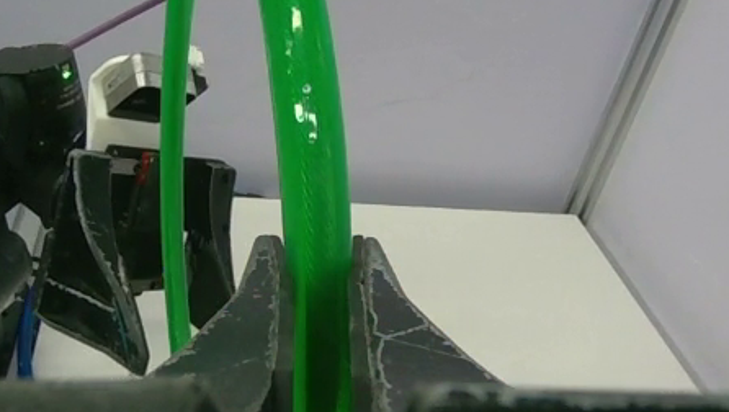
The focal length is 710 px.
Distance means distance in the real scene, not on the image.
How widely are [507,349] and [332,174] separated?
2.351 feet

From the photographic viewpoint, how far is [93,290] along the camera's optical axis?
15.08 inches

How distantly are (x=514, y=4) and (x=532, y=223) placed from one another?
12.36 inches

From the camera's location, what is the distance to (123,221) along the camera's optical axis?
1.320ft

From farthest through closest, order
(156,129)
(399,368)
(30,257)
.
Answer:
(30,257), (156,129), (399,368)

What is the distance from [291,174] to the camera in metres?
0.118

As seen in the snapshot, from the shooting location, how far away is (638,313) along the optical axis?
89.6 cm

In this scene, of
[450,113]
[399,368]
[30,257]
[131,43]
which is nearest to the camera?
[399,368]

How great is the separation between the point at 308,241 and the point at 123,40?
30.00 inches

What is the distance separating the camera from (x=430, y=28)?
0.873 meters

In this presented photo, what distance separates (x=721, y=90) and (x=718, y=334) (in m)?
0.278

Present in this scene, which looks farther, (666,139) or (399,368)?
(666,139)

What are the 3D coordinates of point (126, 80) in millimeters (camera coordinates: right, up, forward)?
(-138, 73, 401)

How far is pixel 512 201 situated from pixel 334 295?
984mm

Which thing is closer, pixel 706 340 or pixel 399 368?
pixel 399 368

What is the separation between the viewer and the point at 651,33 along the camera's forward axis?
91.6cm

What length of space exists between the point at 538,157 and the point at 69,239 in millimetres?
767

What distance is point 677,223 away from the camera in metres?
0.889

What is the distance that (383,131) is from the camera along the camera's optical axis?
0.950 metres

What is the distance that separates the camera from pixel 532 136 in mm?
1001

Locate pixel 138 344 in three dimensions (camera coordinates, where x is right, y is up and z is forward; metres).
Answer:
(-0.119, -0.072, 0.370)

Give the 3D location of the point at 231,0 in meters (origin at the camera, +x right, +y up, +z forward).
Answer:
(-0.155, 0.238, 0.802)

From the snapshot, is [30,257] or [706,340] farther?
[706,340]
